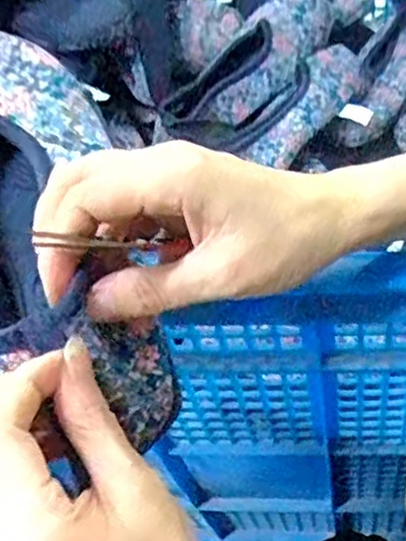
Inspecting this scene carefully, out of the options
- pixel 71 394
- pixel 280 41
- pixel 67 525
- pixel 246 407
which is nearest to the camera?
pixel 67 525

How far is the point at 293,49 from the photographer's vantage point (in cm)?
79.5

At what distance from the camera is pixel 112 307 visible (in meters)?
0.289

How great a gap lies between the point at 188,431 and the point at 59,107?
0.858 feet

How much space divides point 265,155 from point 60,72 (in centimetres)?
35.7

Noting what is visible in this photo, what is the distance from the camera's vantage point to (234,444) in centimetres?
53.9

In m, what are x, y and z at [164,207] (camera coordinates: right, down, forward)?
(-0.014, -0.023, 0.274)

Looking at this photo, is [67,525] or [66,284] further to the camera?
[66,284]

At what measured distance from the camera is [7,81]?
40.0 cm

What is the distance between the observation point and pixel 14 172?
14.84 inches

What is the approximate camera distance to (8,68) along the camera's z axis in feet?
1.340

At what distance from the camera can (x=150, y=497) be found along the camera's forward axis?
242 millimetres

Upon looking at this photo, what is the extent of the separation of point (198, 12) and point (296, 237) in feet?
2.276

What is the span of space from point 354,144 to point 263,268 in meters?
0.572

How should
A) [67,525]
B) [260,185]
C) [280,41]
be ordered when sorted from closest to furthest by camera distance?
[67,525], [260,185], [280,41]

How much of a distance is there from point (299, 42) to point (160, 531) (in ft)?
2.208

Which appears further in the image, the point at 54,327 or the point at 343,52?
the point at 343,52

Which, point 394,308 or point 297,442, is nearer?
point 394,308

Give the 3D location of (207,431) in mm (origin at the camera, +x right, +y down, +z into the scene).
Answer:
(3, 129, 525)

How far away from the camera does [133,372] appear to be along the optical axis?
0.303 meters

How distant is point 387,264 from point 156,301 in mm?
129

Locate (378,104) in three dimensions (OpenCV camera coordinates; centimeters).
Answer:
(20.7, -19.1, 80.5)

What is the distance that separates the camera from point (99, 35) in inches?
30.70
